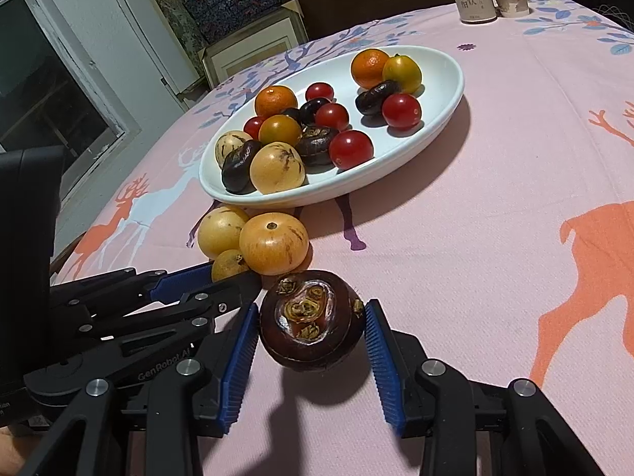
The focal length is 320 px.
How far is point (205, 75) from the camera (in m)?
1.599
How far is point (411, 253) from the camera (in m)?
0.166
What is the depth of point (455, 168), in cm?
19.3
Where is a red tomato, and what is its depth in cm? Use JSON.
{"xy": [351, 148], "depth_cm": 20.4}
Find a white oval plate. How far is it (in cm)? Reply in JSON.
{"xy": [439, 97], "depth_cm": 23.9}
